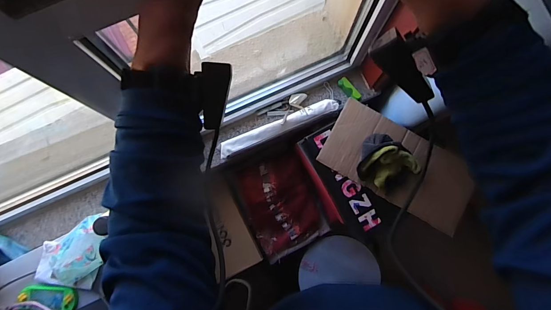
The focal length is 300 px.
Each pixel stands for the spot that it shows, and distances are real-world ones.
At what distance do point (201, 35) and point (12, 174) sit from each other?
786 millimetres

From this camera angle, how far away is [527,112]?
214 mm

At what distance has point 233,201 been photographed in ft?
3.16

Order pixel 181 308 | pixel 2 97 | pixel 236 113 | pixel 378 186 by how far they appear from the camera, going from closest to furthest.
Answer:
pixel 181 308 < pixel 378 186 < pixel 236 113 < pixel 2 97

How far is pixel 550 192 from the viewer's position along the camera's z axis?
0.694ft

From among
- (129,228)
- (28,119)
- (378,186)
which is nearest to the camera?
(129,228)

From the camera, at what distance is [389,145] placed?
2.327 feet

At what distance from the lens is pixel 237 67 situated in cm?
92.2

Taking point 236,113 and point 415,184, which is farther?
point 236,113

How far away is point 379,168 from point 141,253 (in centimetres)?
61.2

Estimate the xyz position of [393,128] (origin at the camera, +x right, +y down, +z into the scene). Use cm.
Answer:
(29.8, -6.8, 76.2)

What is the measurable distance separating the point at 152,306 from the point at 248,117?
0.66 metres

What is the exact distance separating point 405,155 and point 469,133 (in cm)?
48.7

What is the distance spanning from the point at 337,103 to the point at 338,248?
51.3cm

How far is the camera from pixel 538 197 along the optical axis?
8.59 inches

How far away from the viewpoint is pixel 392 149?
70.6 centimetres

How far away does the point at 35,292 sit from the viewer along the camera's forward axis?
0.75 meters

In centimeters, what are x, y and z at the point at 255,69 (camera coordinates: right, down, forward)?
(-6.1, -25.8, 90.6)

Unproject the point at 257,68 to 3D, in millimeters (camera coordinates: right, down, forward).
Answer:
(-55, -259, 897)

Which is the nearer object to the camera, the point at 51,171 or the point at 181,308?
the point at 181,308

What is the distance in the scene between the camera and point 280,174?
961 millimetres

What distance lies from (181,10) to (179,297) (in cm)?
25.8

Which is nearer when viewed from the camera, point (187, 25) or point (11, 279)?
point (187, 25)
